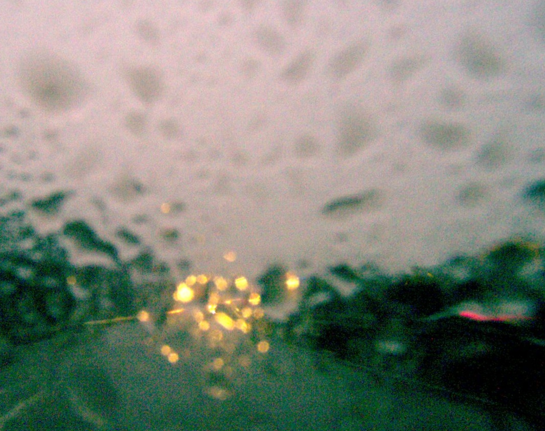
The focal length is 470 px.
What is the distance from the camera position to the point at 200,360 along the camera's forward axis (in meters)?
14.3

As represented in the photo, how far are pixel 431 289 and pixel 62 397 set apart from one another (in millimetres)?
44625

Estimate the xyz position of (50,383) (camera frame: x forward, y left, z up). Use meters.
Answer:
(9.28, 4.94, -3.67)

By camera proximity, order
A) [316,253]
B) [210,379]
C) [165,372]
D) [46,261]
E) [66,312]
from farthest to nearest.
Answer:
[66,312] > [46,261] > [165,372] > [210,379] > [316,253]

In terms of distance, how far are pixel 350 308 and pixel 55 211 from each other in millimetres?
43332

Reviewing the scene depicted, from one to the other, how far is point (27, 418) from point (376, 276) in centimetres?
6012

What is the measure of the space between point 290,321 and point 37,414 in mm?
19461

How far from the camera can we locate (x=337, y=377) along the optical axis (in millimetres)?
10837

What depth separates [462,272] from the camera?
49565 mm

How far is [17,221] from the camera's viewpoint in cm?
5102

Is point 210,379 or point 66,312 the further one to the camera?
point 66,312

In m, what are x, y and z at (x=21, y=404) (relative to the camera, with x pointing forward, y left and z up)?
(7.09, 4.38, -3.25)

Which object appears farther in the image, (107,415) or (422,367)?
(422,367)

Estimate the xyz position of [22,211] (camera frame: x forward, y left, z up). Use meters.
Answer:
(52.83, 30.24, 1.32)

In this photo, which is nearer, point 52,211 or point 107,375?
point 107,375

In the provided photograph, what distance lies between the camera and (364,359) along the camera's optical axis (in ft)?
45.6

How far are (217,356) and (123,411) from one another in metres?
8.55

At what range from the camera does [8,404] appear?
7.06m

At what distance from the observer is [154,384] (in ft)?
30.2

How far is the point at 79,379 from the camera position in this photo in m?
9.91

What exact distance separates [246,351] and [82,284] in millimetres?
36268

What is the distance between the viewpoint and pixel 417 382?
10916 millimetres

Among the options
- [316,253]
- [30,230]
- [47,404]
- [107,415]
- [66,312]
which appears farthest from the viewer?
[30,230]
